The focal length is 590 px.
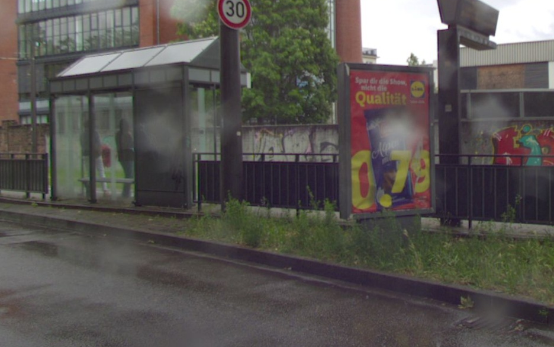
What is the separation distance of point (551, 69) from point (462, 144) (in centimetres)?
1628

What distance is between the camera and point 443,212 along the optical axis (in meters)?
7.77

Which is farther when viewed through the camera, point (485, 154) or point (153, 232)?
point (153, 232)

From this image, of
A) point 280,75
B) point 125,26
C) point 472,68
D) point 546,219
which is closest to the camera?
point 546,219

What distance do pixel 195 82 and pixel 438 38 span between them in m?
4.82

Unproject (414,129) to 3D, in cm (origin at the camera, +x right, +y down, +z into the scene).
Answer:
(175, -54, 732)

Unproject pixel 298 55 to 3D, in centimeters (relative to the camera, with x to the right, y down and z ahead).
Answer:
(114, -603, 3093)

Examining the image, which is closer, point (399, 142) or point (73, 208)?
point (399, 142)

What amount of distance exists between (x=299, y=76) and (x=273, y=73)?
3264mm

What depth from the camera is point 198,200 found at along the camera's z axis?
10.6 meters

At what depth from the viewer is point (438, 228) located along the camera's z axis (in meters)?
7.17

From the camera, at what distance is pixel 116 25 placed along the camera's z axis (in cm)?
4156

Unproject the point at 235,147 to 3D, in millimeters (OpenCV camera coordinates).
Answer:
(-1525, -974, 22793)

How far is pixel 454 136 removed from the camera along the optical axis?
305 inches

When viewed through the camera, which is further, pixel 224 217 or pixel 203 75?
pixel 203 75

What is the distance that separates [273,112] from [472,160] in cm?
2531

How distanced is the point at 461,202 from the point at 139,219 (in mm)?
6057

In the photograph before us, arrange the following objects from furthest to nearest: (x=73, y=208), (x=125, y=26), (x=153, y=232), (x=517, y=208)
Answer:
(x=125, y=26)
(x=73, y=208)
(x=153, y=232)
(x=517, y=208)

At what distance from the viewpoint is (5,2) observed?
4692cm

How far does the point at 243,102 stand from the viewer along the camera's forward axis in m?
31.0

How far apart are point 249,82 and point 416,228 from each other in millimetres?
5873

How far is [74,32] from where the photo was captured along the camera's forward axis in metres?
42.7

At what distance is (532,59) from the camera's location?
21817 mm
